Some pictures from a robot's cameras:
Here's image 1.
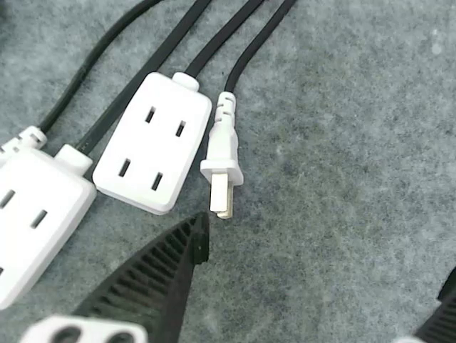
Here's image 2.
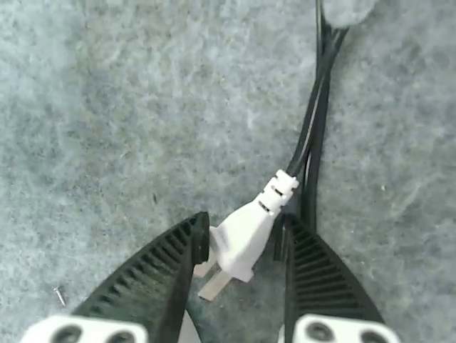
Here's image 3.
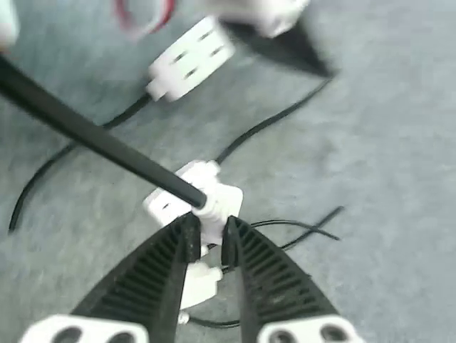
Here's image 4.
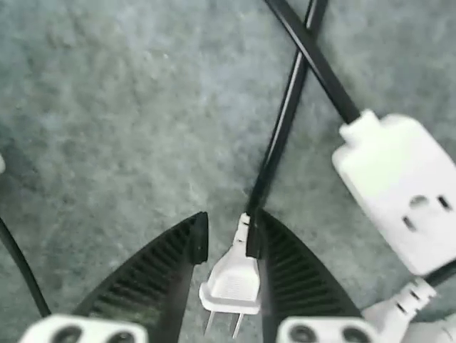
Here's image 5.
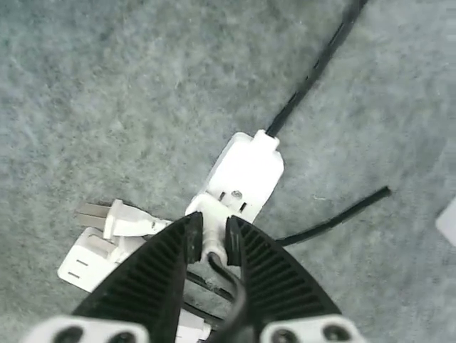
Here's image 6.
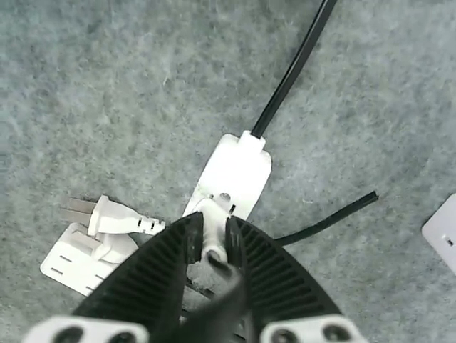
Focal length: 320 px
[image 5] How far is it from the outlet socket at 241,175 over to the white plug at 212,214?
0.8 in.
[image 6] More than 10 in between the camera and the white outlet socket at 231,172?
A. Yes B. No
B. No
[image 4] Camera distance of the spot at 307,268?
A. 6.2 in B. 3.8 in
B. 3.8 in
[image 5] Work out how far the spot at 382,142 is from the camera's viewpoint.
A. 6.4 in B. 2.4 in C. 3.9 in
A. 6.4 in
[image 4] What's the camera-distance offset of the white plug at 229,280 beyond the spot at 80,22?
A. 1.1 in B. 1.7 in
A. 1.1 in
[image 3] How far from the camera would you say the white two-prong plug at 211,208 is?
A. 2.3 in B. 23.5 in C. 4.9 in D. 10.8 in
C. 4.9 in
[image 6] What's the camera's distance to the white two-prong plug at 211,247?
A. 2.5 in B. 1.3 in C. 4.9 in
C. 4.9 in
